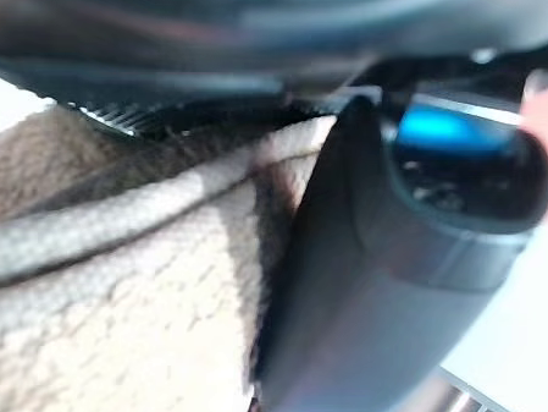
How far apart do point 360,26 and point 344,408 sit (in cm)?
6.5

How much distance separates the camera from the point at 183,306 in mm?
65

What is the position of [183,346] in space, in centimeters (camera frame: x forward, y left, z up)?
(6.7, 1.7, -2.6)

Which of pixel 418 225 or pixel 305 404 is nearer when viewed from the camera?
pixel 418 225

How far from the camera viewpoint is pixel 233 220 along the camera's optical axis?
0.069m

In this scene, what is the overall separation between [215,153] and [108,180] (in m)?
0.020

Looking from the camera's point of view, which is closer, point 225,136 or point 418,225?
point 418,225

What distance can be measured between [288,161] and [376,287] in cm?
3.3

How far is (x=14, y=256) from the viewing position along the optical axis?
49mm

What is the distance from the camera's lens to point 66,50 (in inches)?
1.98

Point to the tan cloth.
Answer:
(26, 330)

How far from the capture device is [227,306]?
2.81 inches

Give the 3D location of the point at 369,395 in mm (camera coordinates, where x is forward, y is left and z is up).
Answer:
(67, -17, -35)

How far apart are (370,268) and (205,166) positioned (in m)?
0.032

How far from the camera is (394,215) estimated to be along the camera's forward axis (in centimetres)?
5.3

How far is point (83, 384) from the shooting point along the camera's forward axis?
0.058 meters

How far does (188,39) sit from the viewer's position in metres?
0.050
